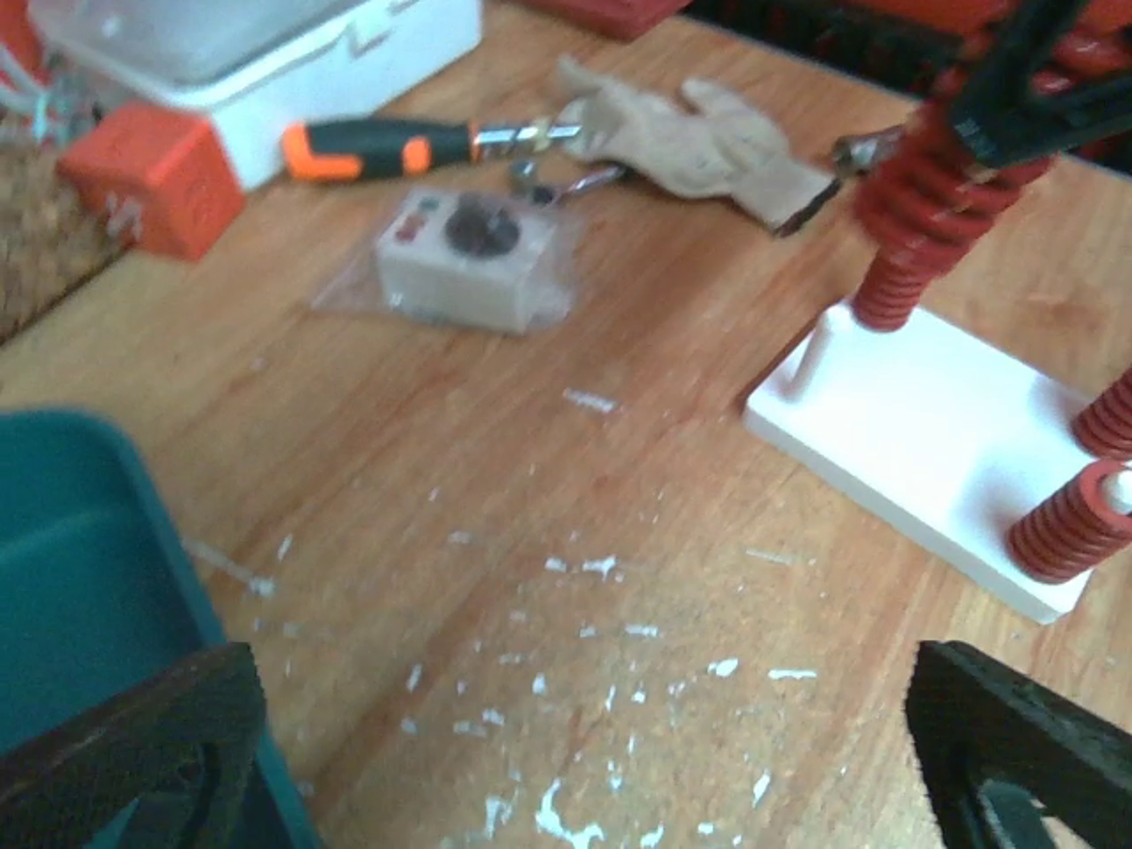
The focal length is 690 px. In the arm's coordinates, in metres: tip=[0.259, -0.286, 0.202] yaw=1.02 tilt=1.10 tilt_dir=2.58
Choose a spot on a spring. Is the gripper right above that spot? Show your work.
Spring: at (1083, 522)
Where the gripper would land: (577, 844)
Error right in the picture ≈ 0.185 m
Error up in the picture ≈ 0.096 m
Picture right, in the arm's axes = (cos(yaw), sin(yaw)) = (cos(1.02), sin(1.02)) = (0.523, 0.852)
Picture up, in the arm's axes = (-sin(yaw), cos(yaw)) = (-0.852, 0.523)
Move = error right × picture right + error up × picture up = 0.185 × (0.523, 0.852) + 0.096 × (-0.852, 0.523) = (0.015, 0.208) m
Goal = tip + move = (0.259, -0.286) + (0.015, 0.208) = (0.274, -0.078) m
Length of the move = √(0.015² + 0.208²) = 0.209 m
Lined up (within 0.02 m)? 0.209 ≥ 0.02, so no
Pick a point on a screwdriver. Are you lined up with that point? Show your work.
Screwdriver: at (356, 149)
Where the gripper would land: (577, 844)
Error right in the picture ≈ -0.138 m
Error up in the picture ≈ 0.361 m
Picture right, in the arm's axes = (cos(yaw), sin(yaw)) = (cos(1.02), sin(1.02)) = (0.523, 0.852)
Picture up, in the arm's axes = (-sin(yaw), cos(yaw)) = (-0.852, 0.523)
Move = error right × picture right + error up × picture up = -0.138 × (0.523, 0.852) + 0.361 × (-0.852, 0.523) = (-0.380, 0.071) m
Goal = tip + move = (0.259, -0.286) + (-0.380, 0.071) = (-0.121, -0.215) m
Length of the move = √((-0.380)² + 0.071²) = 0.387 m
Lined up (within 0.02 m)? 0.387 ≥ 0.02, so no
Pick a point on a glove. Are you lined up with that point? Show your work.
Glove: at (720, 151)
Where the gripper would land: (577, 844)
Error right in the picture ≈ 0.090 m
Error up in the picture ≈ 0.389 m
Picture right, in the arm's axes = (cos(yaw), sin(yaw)) = (cos(1.02), sin(1.02)) = (0.523, 0.852)
Picture up, in the arm's axes = (-sin(yaw), cos(yaw)) = (-0.852, 0.523)
Move = error right × picture right + error up × picture up = 0.090 × (0.523, 0.852) + 0.389 × (-0.852, 0.523) = (-0.284, 0.280) m
Goal = tip + move = (0.259, -0.286) + (-0.284, 0.280) = (-0.025, -0.006) m
Length of the move = √((-0.284)² + 0.280²) = 0.399 m
Lined up (within 0.02 m)? 0.399 ≥ 0.02, so no
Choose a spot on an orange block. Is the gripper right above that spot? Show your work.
Orange block: at (151, 168)
Where the gripper would land: (577, 844)
Error right in the picture ≈ -0.226 m
Error up in the picture ≈ 0.293 m
Picture right, in the arm's axes = (cos(yaw), sin(yaw)) = (cos(1.02), sin(1.02)) = (0.523, 0.852)
Picture up, in the arm's axes = (-sin(yaw), cos(yaw)) = (-0.852, 0.523)
Move = error right × picture right + error up × picture up = -0.226 × (0.523, 0.852) + 0.293 × (-0.852, 0.523) = (-0.368, -0.039) m
Goal = tip + move = (0.259, -0.286) + (-0.368, -0.039) = (-0.109, -0.325) m
Length of the move = √((-0.368)² + (-0.039)²) = 0.370 m
Lined up (within 0.02 m)? 0.370 ≥ 0.02, so no
